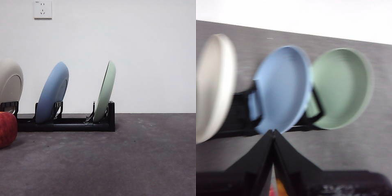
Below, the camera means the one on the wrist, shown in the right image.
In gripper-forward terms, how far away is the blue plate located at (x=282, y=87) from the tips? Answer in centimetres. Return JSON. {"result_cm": 30.5}
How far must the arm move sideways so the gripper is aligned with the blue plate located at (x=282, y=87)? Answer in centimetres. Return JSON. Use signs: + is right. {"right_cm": 2.3}
